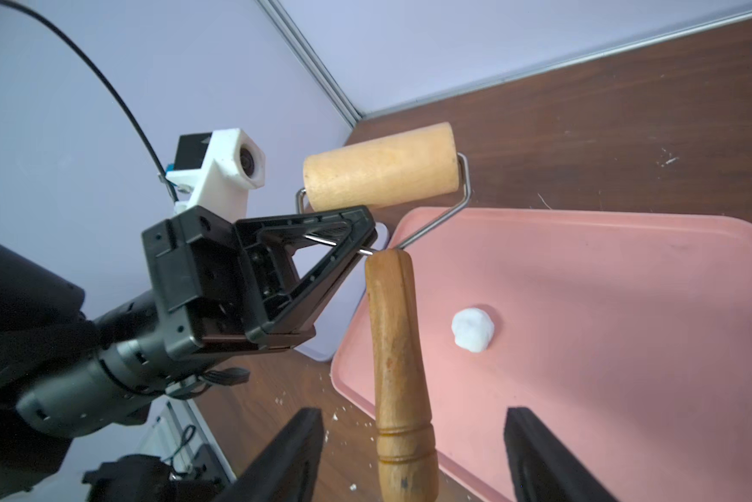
Prompt: What 3D move, in the hand's own frame, puts the fingertips on the roller @ column 399, row 168? (Unit: inches)
Response: 0 in to the left; 2 in up; 4 in forward

Prompt: Please estimate the fingertips' distance from the white dough @ column 473, row 328. (Unit: inches)
Response: 9 in

Prompt: Along the approach direction, how far is the pink tray @ column 633, row 306 past the fingertips? (Unit: inches)
Response: 6 in

Prompt: Would the gripper have to move left or right to meet the pink tray @ column 633, row 306?
Response: right

